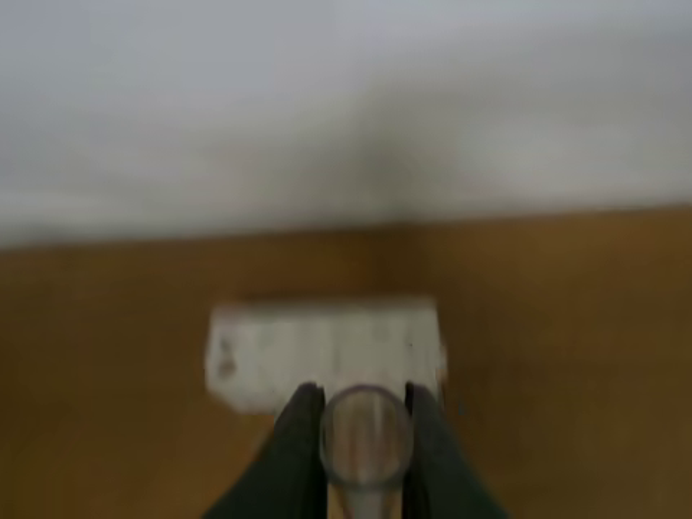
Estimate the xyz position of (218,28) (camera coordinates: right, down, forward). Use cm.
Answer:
(-8.7, -15.8, 32.4)

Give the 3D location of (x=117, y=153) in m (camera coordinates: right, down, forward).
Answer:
(-0.210, -0.098, 0.442)

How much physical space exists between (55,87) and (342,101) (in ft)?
0.728

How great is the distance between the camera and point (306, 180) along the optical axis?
47.7cm

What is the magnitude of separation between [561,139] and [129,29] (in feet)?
1.182

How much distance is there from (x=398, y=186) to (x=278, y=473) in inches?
17.12

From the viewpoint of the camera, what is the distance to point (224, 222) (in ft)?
1.680

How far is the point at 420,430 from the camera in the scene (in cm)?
7.7

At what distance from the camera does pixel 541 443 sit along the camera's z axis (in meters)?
0.378

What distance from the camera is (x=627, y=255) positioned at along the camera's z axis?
44.6cm

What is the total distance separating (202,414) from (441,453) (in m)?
0.391

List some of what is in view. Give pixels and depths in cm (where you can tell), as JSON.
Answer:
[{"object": "rack", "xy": [323, 351], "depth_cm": 35.1}, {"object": "test tube", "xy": [366, 441]}]

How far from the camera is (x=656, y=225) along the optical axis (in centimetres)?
45.7

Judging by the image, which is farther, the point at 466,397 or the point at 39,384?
the point at 39,384

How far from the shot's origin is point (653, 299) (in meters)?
0.423

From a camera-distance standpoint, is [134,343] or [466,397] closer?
[466,397]

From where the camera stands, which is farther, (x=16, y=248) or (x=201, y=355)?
(x=16, y=248)

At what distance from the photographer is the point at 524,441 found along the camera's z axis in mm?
380
